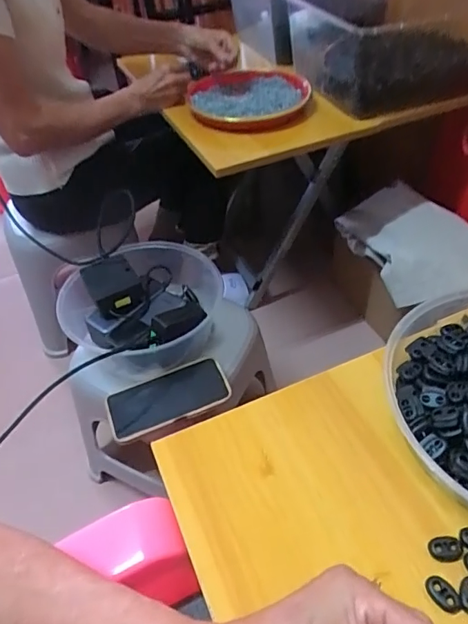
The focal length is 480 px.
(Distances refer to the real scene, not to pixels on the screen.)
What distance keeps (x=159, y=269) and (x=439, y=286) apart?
533mm

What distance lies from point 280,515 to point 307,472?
37 mm

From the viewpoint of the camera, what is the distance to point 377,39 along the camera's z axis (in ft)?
2.45

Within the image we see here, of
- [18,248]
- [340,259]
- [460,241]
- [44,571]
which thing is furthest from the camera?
[340,259]

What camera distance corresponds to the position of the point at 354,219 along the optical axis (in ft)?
3.73

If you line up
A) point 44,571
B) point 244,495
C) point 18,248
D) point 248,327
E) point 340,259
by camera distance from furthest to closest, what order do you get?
point 340,259
point 18,248
point 248,327
point 244,495
point 44,571

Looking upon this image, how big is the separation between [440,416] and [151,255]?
54.7 centimetres

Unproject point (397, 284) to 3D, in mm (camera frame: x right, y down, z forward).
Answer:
(317, -53, 941)

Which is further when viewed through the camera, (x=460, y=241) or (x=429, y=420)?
(x=460, y=241)

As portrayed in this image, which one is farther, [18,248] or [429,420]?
[18,248]

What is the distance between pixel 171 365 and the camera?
701mm

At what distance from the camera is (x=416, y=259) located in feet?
3.10

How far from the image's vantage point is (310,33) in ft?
3.65

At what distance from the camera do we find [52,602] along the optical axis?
275 mm

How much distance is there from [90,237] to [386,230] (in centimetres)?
60.5

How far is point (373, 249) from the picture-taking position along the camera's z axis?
97.8 centimetres

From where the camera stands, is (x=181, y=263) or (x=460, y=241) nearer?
(x=181, y=263)

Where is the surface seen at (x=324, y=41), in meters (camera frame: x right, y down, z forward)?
(0.193, -0.576, 1.033)

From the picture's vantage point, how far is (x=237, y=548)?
346 mm

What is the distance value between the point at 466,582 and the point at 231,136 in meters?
0.74

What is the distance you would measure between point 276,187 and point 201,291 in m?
0.55

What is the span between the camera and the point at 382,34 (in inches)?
29.26

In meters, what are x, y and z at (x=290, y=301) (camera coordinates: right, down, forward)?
(0.146, -0.028, 1.260)
